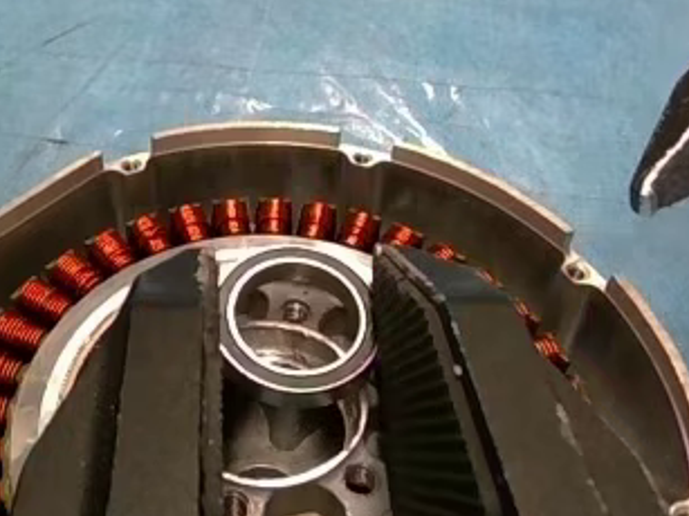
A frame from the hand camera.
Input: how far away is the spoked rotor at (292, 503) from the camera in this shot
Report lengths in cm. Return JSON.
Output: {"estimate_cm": 9.4}
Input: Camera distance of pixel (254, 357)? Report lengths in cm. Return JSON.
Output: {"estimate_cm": 9.8}
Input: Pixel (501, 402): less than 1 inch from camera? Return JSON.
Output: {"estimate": false}
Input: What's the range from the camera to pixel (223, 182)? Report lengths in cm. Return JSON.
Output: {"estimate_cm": 13.4}
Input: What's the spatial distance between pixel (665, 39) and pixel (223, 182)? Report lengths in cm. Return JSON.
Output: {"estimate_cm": 13.5}
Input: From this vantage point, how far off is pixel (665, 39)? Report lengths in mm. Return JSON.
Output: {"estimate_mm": 220}
